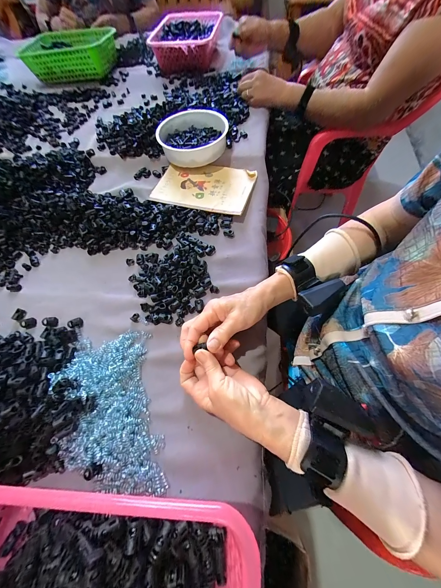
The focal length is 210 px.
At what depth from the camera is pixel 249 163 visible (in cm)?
49.3

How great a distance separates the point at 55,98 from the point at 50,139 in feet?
0.815

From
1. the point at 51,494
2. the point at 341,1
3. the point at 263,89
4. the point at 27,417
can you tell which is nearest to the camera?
the point at 51,494

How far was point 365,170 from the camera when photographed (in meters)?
0.711

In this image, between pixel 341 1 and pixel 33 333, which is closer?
pixel 33 333

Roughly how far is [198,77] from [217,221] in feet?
2.251

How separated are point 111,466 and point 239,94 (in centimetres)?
87.1

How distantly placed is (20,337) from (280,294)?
1.362ft

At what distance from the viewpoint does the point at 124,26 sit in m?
0.970

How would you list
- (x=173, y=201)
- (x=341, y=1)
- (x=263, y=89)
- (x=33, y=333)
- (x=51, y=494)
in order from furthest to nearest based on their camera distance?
(x=341, y=1) > (x=263, y=89) > (x=173, y=201) > (x=33, y=333) > (x=51, y=494)

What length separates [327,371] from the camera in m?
0.305

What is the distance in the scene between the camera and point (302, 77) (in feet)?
2.593

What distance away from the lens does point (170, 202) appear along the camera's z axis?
0.451 meters

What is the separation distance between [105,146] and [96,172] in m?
0.081

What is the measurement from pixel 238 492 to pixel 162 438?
0.352 feet

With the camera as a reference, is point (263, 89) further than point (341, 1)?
No

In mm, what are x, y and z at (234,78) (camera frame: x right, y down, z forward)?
(45, -712, 693)

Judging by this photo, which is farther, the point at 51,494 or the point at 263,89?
the point at 263,89

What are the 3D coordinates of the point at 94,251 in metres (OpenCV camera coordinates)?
(-0.248, -0.083, 0.414)

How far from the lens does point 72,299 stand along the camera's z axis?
37.7 centimetres

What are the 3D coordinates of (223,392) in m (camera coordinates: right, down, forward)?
(0.003, 0.108, 0.230)

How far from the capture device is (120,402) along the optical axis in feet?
0.931

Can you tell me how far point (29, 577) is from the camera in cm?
20.4
